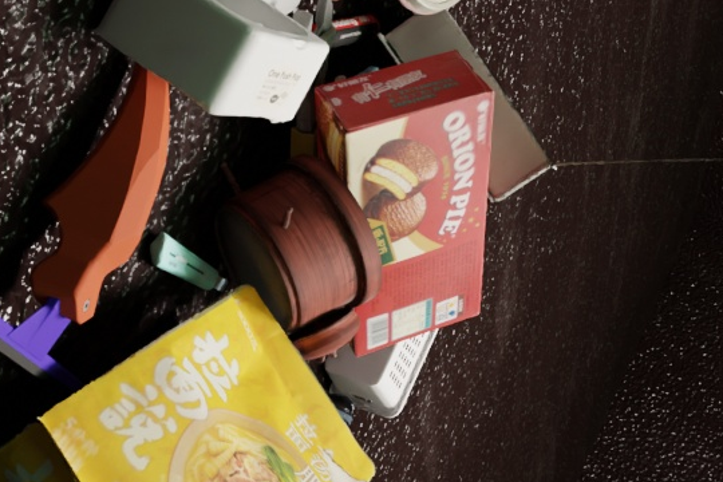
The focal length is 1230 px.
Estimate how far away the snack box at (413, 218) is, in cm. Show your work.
Edges: (394, 65), (439, 328)
Real size parallel to the image plane ≈ 20.1 cm
Apparent size = √((439 − 394)² + (328 − 65)²) = 267 px
Distance from the camera = focal length × real size ÷ apparent size = 1230 × 20.1 ÷ 267 = 92.6 cm
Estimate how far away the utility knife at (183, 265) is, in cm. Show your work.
Edges: (152, 239), (222, 290)
Real size parallel to the image plane ≈ 6.0 cm
Apparent size = √((222 − 152)² + (290 − 239)²) = 87 px
Distance from the camera = focal length × real size ÷ apparent size = 1230 × 6.0 ÷ 87 = 84.8 cm
